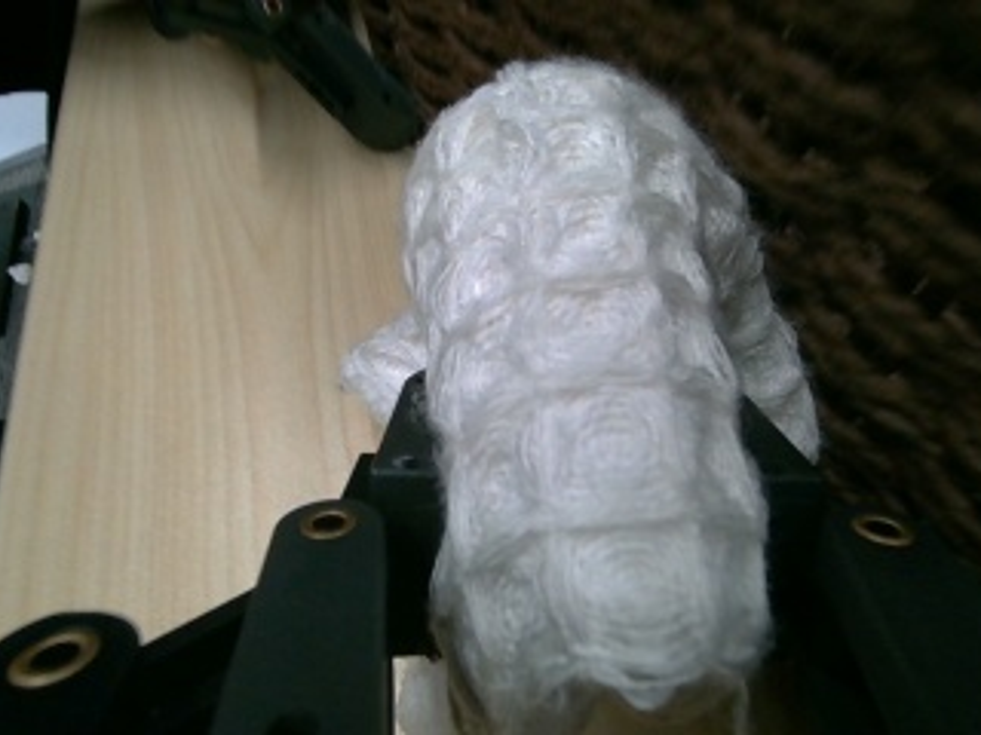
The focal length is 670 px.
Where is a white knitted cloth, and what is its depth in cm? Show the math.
Pixel: (593, 329)
Endpoints: (478, 89), (680, 690)
Span in pixels = √((680 − 478)² + (690 − 89)²) = 634 px
Actual span ≈ 6.9 cm
Depth = focal length × actual span ÷ span in pixels = 670 × 6.9 ÷ 634 = 7.3 cm
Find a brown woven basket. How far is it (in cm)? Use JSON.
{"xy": [927, 127], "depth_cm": 6.4}
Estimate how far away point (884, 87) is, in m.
0.066
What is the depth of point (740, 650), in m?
0.061
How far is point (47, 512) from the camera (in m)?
0.151
